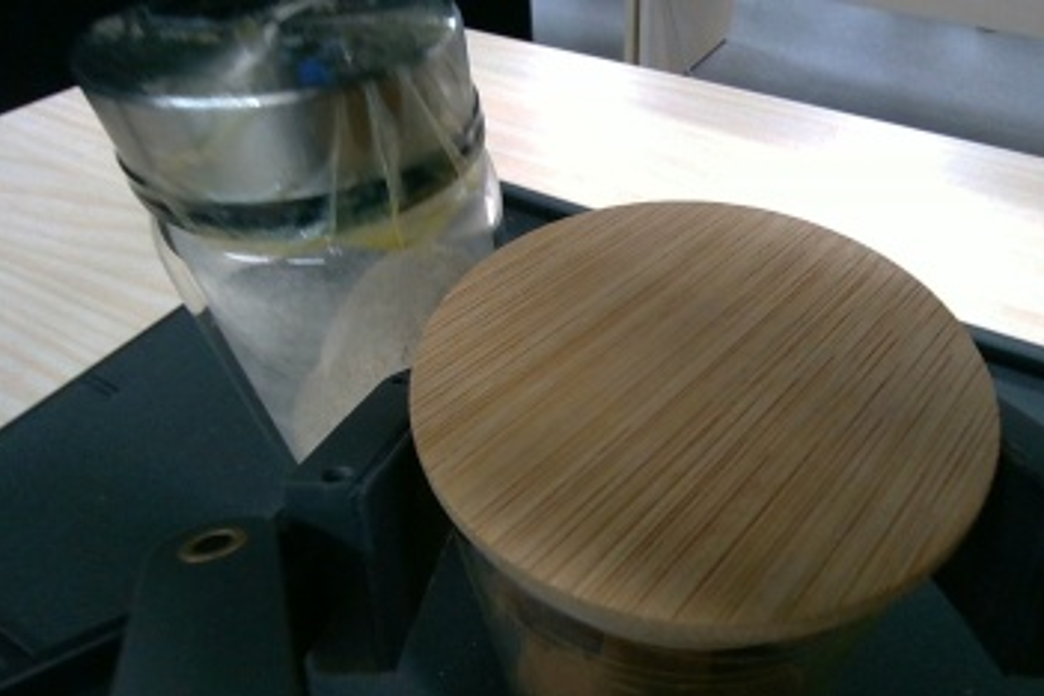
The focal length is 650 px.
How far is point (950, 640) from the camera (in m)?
0.171
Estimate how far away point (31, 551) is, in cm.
18.7
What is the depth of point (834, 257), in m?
0.093
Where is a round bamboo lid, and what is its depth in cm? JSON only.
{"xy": [706, 408], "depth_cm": 7.2}
